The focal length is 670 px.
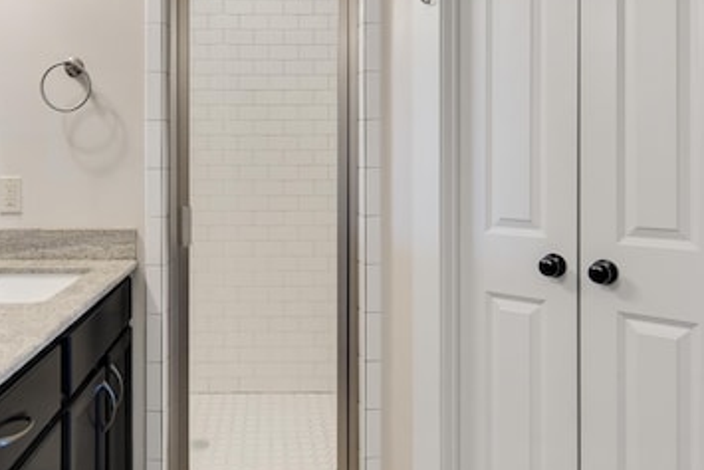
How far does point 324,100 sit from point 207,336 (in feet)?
4.02

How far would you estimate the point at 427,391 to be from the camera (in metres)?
2.04

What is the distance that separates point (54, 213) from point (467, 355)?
1.34 meters

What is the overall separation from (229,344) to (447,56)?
70.6 inches

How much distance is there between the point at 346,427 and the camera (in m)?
2.33

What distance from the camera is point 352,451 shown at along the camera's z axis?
91.8 inches

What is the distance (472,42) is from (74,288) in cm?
130

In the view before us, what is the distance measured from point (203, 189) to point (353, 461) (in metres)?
1.42

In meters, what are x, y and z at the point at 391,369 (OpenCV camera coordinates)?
(0.11, 0.41, 2.14)

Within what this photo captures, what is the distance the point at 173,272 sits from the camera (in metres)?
2.17

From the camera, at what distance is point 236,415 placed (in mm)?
2915

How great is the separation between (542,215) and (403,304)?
1.62 ft

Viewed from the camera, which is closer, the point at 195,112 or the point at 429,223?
the point at 429,223

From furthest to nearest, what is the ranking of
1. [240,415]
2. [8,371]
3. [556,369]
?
1. [240,415]
2. [556,369]
3. [8,371]

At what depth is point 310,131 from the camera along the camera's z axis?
3099 mm

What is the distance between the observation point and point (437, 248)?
1991mm

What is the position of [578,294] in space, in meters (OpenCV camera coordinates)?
(0.59, 0.15, 1.86)

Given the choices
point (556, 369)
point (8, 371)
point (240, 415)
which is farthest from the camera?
point (240, 415)

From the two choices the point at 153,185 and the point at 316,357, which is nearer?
the point at 153,185

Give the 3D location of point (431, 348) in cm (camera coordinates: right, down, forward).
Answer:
(22, 32, 203)

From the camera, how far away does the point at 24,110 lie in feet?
6.54

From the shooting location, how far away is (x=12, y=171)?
6.59 ft

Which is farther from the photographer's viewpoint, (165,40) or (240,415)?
(240,415)
